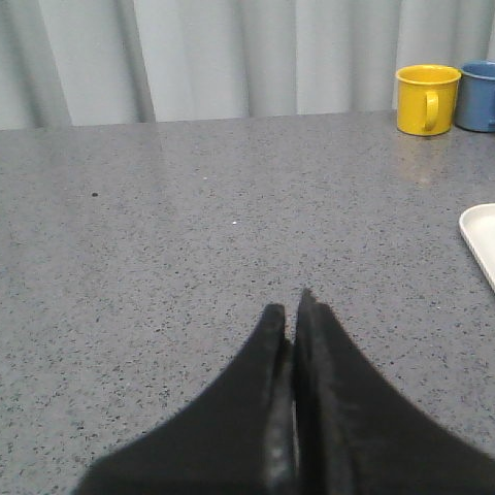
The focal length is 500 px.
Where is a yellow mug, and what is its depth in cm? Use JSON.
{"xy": [426, 87], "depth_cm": 58.4}
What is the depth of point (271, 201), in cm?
49.9
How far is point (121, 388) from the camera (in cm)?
31.1
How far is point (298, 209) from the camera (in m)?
0.483
